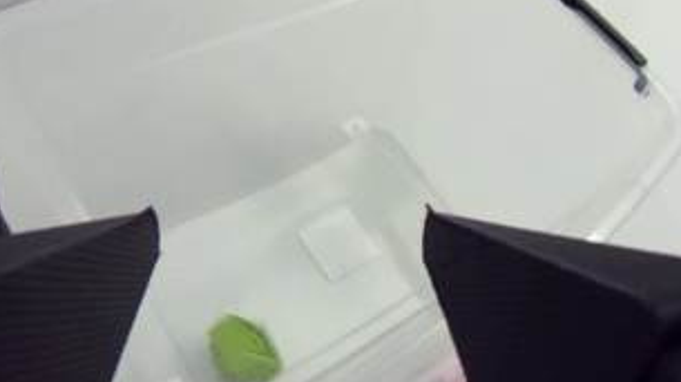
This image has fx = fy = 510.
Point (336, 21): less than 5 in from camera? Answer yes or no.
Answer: no
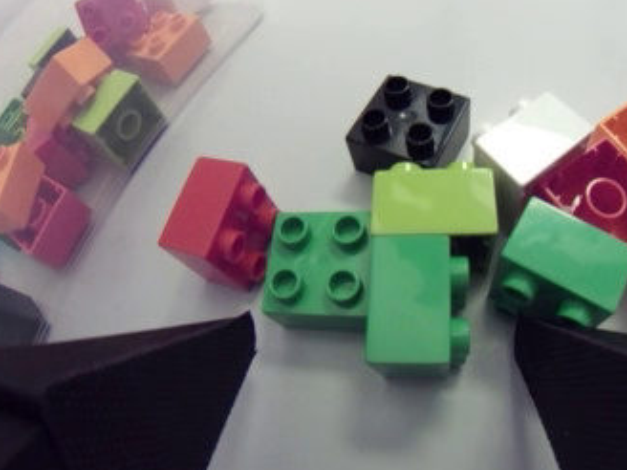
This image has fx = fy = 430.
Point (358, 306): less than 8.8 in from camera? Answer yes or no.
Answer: yes
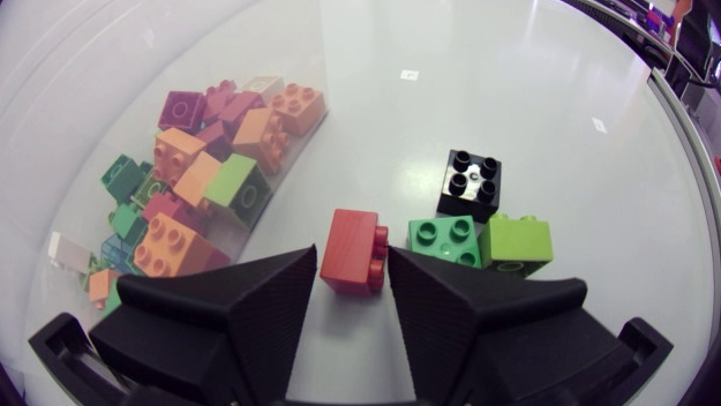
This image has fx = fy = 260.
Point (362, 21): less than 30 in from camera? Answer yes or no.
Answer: yes
